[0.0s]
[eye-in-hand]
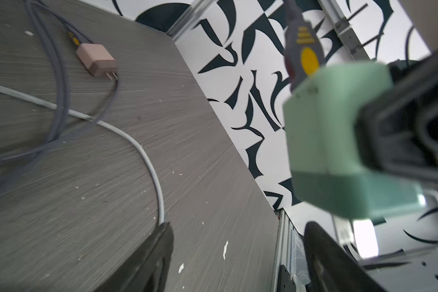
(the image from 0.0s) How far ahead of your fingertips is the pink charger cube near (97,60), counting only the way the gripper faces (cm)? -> 25.1
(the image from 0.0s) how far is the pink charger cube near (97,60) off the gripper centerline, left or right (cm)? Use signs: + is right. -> -22.7
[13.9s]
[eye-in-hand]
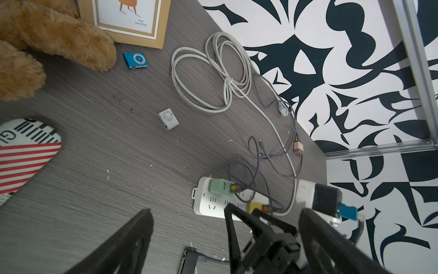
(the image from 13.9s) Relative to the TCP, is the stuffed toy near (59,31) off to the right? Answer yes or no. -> no
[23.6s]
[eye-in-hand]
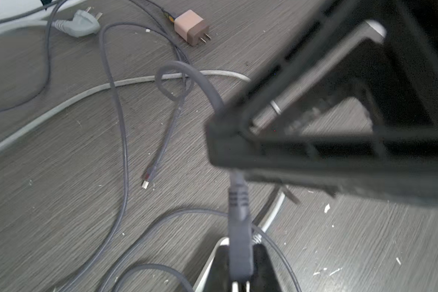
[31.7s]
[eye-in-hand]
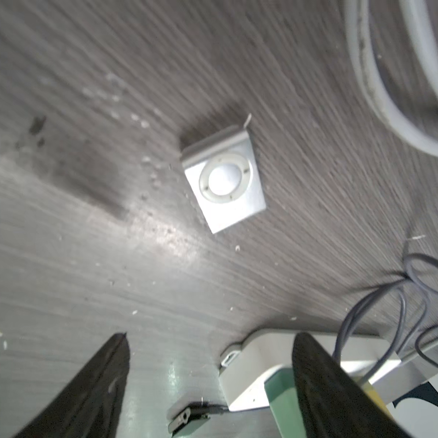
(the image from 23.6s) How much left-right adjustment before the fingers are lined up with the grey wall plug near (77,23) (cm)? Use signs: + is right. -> -23.8
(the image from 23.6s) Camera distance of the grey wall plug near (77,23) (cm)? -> 37.2
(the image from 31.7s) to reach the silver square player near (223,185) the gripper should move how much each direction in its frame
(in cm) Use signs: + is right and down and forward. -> [0.7, -5.1, 3.2]
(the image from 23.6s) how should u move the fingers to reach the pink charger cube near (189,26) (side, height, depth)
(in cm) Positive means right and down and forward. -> [-7.8, -3.1, 37.3]
